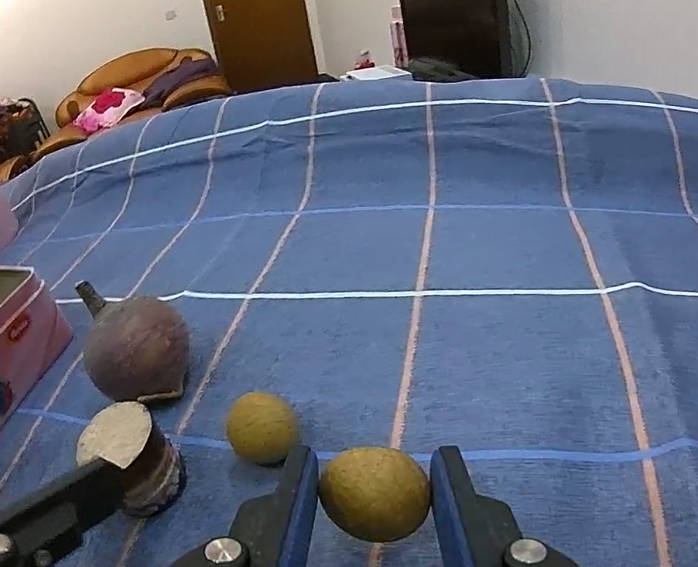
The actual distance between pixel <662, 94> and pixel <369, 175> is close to 23.7 centimetres.
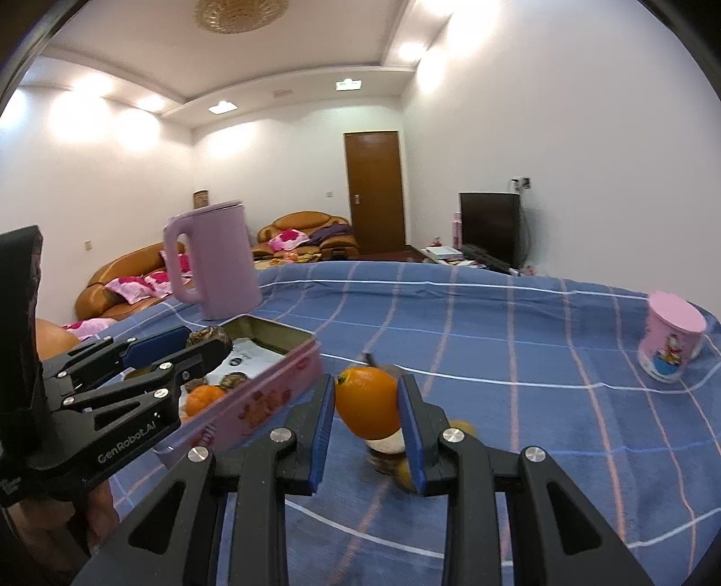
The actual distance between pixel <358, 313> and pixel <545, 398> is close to 29.5 centimetres.
